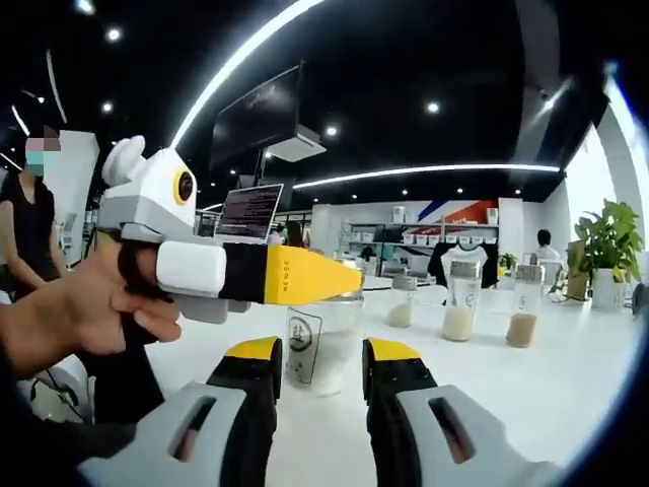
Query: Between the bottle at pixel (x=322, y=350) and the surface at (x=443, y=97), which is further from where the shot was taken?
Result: the surface at (x=443, y=97)
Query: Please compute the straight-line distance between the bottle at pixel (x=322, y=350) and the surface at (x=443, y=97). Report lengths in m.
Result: approx. 3.176 metres
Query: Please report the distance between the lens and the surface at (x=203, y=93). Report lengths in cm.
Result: approx. 176.0 centimetres
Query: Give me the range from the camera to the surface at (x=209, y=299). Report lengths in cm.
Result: approx. 9.6 centimetres
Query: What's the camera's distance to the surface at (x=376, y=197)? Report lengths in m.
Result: approx. 5.547 metres
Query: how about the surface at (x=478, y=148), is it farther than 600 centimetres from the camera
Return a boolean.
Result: false
